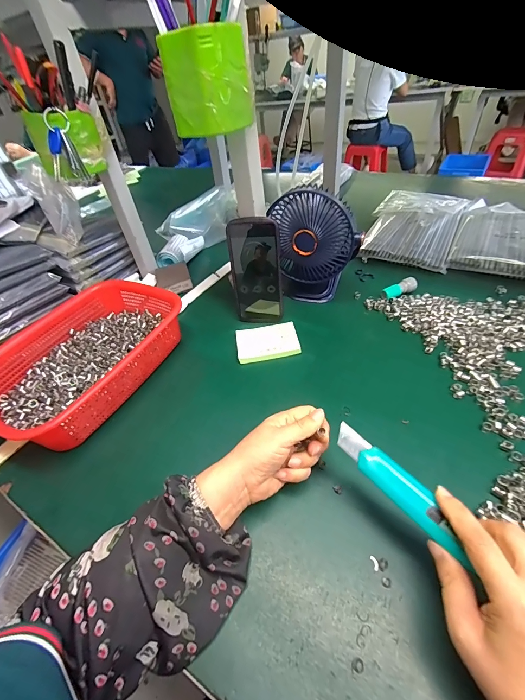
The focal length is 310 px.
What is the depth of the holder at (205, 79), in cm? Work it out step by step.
Endpoints: (198, 23), (218, 136)
Physical size: about 12.0 cm
Size in pixels = sqrt((218 - 198)^2 + (136 - 23)^2) = 115 px
Distance from the camera = focal length * physical size / size in pixels = 310 * 12.0 / 115 = 32.3 cm
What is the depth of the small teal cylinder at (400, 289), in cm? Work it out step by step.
Endpoints: (384, 297), (417, 281)
Physical size: about 6.3 cm
Size in pixels = sqrt((417 - 384)^2 + (297 - 281)^2) = 37 px
Distance from the camera = focal length * physical size / size in pixels = 310 * 6.3 / 37 = 52.8 cm
